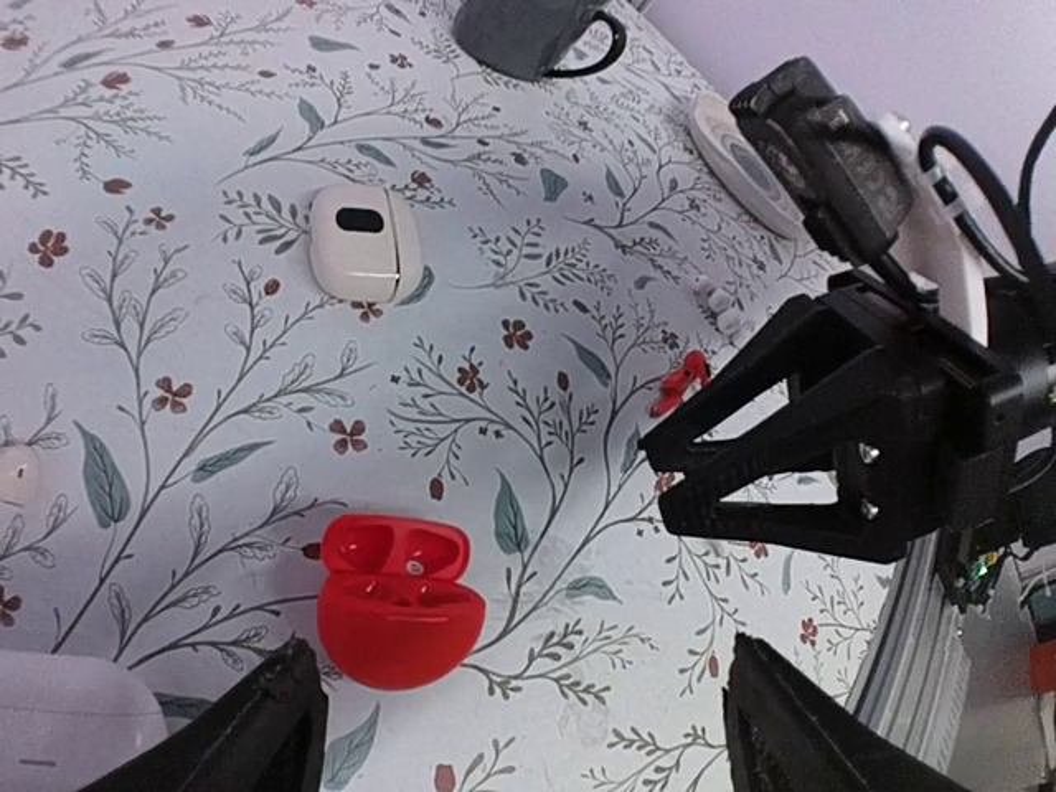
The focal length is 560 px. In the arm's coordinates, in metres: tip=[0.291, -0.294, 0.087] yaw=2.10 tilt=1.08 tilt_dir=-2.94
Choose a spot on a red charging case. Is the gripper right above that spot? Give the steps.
Red charging case: pixel (401, 626)
Spot straight below the gripper: (404, 677)
Gap right in the image ~ -0.004 m
Gap up in the image ~ 0.014 m
Image right, in the arm's axes = (cos(yaw), sin(yaw)) = (cos(2.10), sin(2.10)) = (-0.505, 0.863)
Image up, in the arm's axes = (-sin(yaw), cos(yaw)) = (-0.863, -0.505)
Move = gap right * image right + gap up * image up = -0.004 * (-0.505, 0.863) + 0.014 * (-0.863, -0.505) = (-0.010, -0.011) m
Target = tip + move = (0.291, -0.294) + (-0.010, -0.011) = (0.281, -0.305) m
Distance to move = sqrt((-0.010)**2 + (-0.011)**2) = 0.015 m
Lined up (within 0.02 m)? 0.015 < 0.02, so yes
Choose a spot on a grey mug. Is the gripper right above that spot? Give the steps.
Grey mug: pixel (518, 37)
Spot straight below the gripper: (404, 677)
Gap right in the image ~ 0.022 m
Gap up in the image ~ 0.365 m
Image right, in the arm's axes = (cos(yaw), sin(yaw)) = (cos(2.10), sin(2.10)) = (-0.505, 0.863)
Image up, in the arm's axes = (-sin(yaw), cos(yaw)) = (-0.863, -0.505)
Move = gap right * image right + gap up * image up = 0.022 * (-0.505, 0.863) + 0.365 * (-0.863, -0.505) = (-0.326, -0.165) m
Target = tip + move = (0.291, -0.294) + (-0.326, -0.165) = (-0.035, -0.459) m
Distance to move = sqrt((-0.326)**2 + (-0.165)**2) = 0.365 m
Lined up (within 0.02 m)? 0.365 >= 0.02, so no
